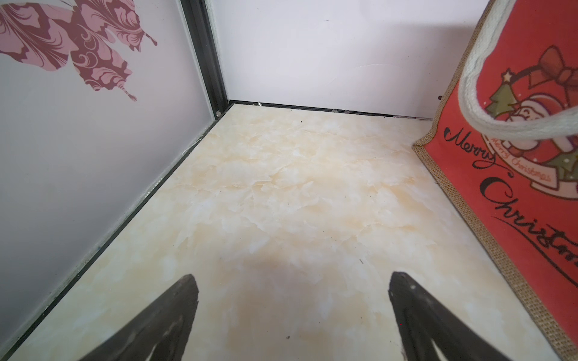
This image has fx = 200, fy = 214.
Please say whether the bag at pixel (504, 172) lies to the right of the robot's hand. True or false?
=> true
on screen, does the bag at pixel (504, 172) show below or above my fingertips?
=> The bag at pixel (504, 172) appears above the fingertips in the frame.
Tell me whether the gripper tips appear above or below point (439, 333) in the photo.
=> The gripper tips appear above point (439, 333) in the photo.
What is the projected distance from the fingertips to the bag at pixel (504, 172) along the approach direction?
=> Estimated 10.4cm.
